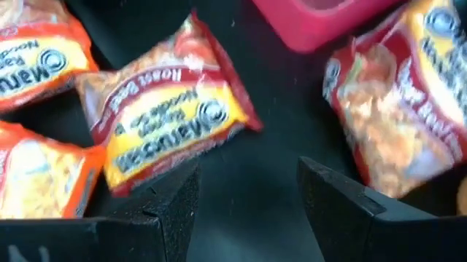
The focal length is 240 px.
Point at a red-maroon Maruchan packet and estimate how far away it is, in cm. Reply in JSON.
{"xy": [395, 90], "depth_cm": 16.3}
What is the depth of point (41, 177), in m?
0.177
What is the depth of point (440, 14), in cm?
16.5
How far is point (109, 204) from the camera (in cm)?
20.3
